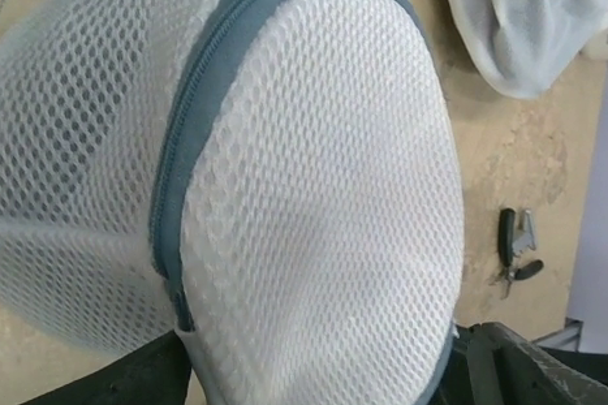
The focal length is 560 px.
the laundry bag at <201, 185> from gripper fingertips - 5.4 cm
